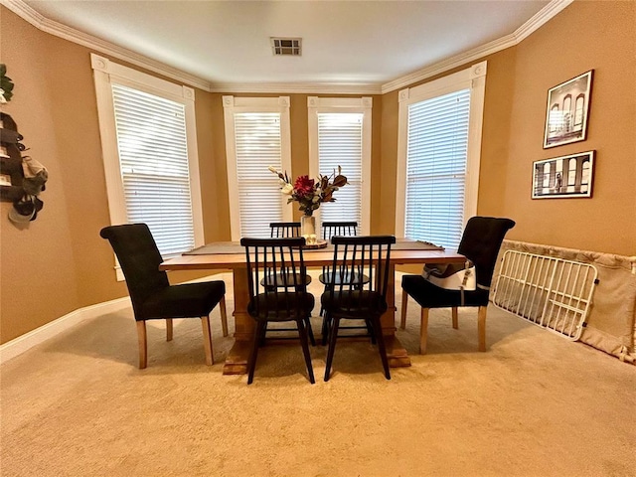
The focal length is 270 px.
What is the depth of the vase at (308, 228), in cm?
228.6
